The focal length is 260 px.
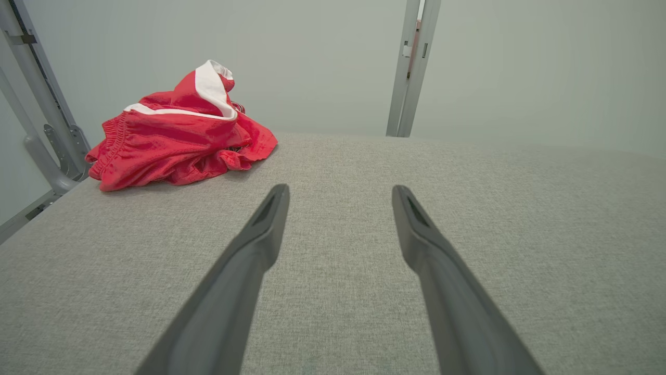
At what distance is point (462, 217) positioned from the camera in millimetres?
269

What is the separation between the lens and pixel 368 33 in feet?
2.07

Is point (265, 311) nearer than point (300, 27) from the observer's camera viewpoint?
Yes

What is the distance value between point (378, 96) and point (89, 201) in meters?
0.65

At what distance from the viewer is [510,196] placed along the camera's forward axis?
306 mm

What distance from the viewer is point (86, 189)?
0.31 meters

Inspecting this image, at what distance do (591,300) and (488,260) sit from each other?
0.08 metres

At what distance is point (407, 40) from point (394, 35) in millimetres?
36

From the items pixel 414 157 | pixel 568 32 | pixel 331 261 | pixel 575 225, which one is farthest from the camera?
pixel 568 32

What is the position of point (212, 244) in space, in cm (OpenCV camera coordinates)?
(-11.1, 6.0, 23.3)

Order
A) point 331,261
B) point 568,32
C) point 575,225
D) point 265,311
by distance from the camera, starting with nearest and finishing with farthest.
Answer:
point 265,311 < point 331,261 < point 575,225 < point 568,32

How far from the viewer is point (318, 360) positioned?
16.3 cm

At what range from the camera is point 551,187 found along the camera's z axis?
328 mm

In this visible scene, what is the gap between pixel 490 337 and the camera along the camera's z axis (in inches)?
2.08

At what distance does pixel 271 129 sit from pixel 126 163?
50.8 cm

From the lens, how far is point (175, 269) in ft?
0.69

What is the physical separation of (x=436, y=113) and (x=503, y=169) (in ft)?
1.38

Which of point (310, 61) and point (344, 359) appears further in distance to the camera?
point (310, 61)

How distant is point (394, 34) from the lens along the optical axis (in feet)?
2.07

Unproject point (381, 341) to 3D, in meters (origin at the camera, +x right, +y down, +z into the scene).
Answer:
(0.034, 0.112, 0.173)

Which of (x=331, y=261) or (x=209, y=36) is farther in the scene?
(x=209, y=36)

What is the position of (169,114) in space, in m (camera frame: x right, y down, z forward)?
(-0.188, -0.074, 0.289)

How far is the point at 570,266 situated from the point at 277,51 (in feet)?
2.28
